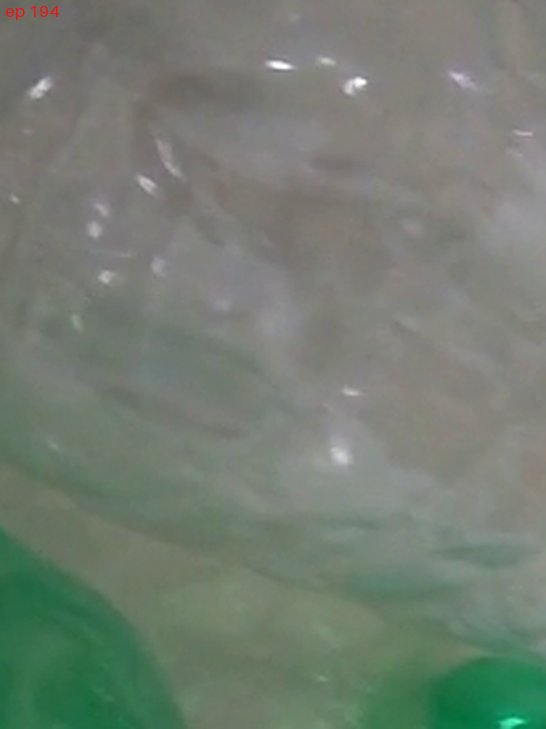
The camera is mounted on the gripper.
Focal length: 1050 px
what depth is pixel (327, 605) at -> Depth: 15.9 centimeters.
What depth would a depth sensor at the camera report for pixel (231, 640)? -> Around 14.9 centimeters.
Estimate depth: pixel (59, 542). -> I'd estimate 12.8 centimeters.
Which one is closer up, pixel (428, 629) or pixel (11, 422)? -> Pixel (11, 422), by the look of it.
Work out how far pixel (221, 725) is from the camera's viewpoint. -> Approximately 15.2 centimeters.
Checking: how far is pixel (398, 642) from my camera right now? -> Roughly 17.0 centimeters from the viewpoint.
